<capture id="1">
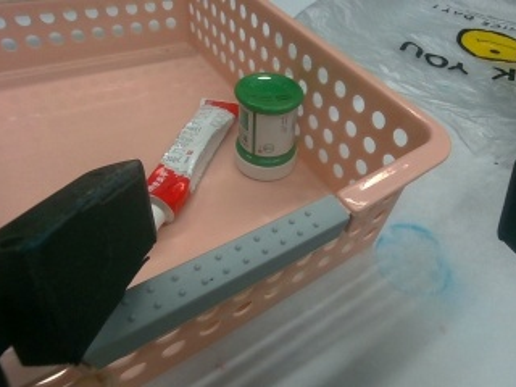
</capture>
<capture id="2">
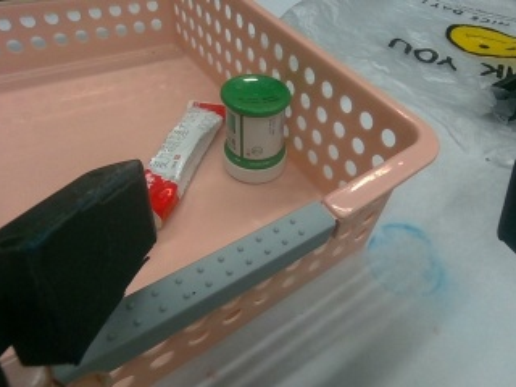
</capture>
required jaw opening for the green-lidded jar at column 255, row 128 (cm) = 3
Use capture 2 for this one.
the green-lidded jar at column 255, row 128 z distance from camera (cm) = 19
